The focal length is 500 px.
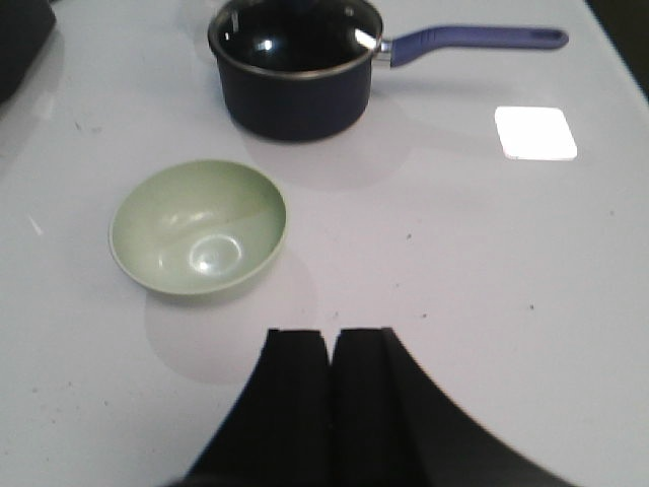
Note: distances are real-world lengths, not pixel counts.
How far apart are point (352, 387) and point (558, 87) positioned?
597 mm

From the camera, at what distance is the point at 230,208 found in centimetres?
46.4

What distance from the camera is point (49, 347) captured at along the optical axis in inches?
15.02

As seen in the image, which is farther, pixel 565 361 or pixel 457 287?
pixel 457 287

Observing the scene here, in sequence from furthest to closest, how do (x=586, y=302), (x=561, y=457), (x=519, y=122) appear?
(x=519, y=122)
(x=586, y=302)
(x=561, y=457)

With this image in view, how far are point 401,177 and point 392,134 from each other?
0.062 meters

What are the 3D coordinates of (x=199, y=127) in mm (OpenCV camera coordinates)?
(-131, -112, 536)

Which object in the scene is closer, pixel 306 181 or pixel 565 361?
pixel 565 361

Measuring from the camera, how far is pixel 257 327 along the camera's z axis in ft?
1.294

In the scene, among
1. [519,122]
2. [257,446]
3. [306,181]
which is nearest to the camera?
[257,446]

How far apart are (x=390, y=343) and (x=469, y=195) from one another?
0.401m

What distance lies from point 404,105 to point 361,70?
0.335 feet

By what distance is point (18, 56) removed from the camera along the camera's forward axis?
21.80 inches

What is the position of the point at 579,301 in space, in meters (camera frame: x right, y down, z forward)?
(0.212, 0.058, 0.414)

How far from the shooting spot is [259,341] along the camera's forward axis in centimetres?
38.7

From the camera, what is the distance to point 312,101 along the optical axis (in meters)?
0.478

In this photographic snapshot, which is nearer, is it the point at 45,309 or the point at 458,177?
the point at 45,309

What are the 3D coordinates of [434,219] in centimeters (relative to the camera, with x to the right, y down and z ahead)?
(10.5, -1.1, 46.4)

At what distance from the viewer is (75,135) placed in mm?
523

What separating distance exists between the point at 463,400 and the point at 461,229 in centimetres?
15.7

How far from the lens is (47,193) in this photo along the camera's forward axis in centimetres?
47.5

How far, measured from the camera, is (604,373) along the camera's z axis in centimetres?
37.7

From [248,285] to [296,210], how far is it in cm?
9.6
